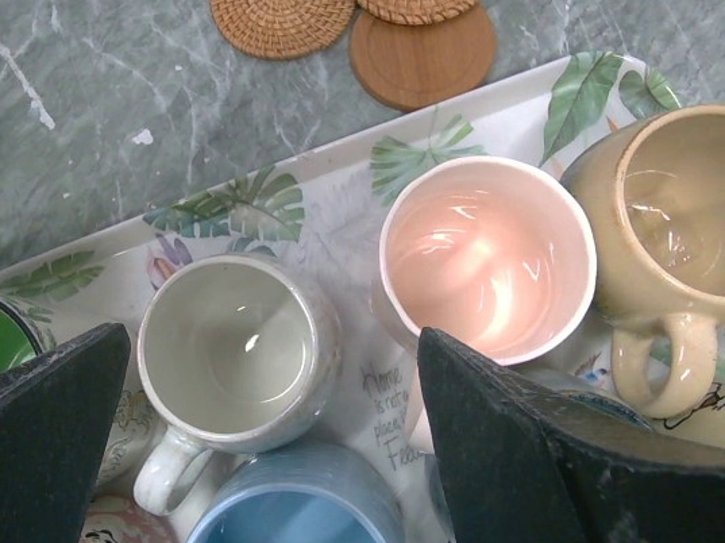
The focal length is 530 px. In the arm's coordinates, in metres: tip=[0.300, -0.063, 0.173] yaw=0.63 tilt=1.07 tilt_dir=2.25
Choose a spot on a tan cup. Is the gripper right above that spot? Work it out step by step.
Tan cup: pixel (648, 187)
Going straight down, the gripper lands at: (314, 357)
Error right in the picture ≈ 0.174 m
Error up in the picture ≈ 0.091 m
Picture right, in the arm's axes = (cos(yaw), sin(yaw)) = (cos(0.63), sin(0.63)) = (0.808, 0.589)
Picture up, in the arm's axes = (-sin(yaw), cos(yaw)) = (-0.589, 0.808)
Move = error right × picture right + error up × picture up = 0.174 × (0.808, 0.589) + 0.091 × (-0.589, 0.808) = (0.087, 0.176) m
Goal = tip + move = (0.300, -0.063) + (0.087, 0.176) = (0.387, 0.113) m
Distance to move = √(0.087² + 0.176²) = 0.196 m
Lined up (within 0.02 m)? 0.196 ≥ 0.02, so no
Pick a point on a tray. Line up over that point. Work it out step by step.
Tray: pixel (312, 210)
Going straight down, the gripper lands at: (314, 357)
Error right in the picture ≈ -0.007 m
Error up in the picture ≈ 0.092 m
Picture right, in the arm's axes = (cos(yaw), sin(yaw)) = (cos(0.63), sin(0.63)) = (0.808, 0.589)
Picture up, in the arm's axes = (-sin(yaw), cos(yaw)) = (-0.589, 0.808)
Move = error right × picture right + error up × picture up = -0.007 × (0.808, 0.589) + 0.092 × (-0.589, 0.808) = (-0.060, 0.070) m
Goal = tip + move = (0.300, -0.063) + (-0.060, 0.070) = (0.240, 0.007) m
Distance to move = √((-0.060)² + 0.070²) = 0.092 m
Already lined up (within 0.02 m)? 0.092 ≥ 0.02, so no
